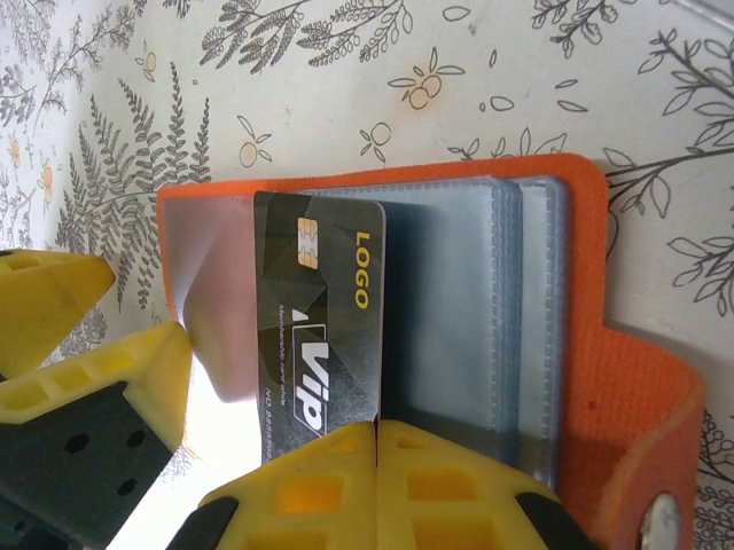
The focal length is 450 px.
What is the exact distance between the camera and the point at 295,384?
106 mm

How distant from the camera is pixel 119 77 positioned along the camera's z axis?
192 mm

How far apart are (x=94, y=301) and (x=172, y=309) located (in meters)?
0.06

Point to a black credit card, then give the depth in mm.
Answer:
(327,311), 96 mm

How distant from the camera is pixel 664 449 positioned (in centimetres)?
6.9

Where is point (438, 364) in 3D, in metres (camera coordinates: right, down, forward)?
(0.013, 0.017, 0.086)

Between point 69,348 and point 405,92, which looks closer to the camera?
point 405,92

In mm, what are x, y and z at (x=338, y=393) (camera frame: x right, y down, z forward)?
(-7, 25, 96)

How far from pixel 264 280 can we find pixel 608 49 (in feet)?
0.28

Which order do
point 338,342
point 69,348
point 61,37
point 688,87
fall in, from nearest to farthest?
point 688,87 < point 338,342 < point 61,37 < point 69,348

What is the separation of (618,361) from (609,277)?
0.054 feet

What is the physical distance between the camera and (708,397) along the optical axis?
7.4 centimetres

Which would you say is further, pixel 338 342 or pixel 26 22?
pixel 26 22

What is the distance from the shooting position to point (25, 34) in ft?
0.84

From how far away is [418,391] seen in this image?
8.9 cm

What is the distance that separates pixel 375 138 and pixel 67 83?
0.20m

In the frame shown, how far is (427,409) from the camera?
8.9 cm

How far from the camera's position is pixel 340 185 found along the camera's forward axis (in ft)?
0.39
